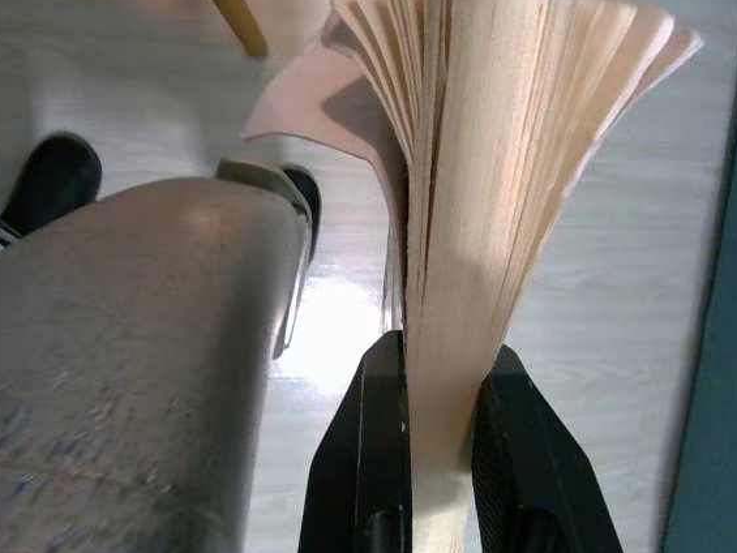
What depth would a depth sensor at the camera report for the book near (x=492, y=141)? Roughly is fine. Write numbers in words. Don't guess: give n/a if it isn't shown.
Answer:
Seventy-five millimetres.
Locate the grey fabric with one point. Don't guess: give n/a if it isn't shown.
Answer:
n/a
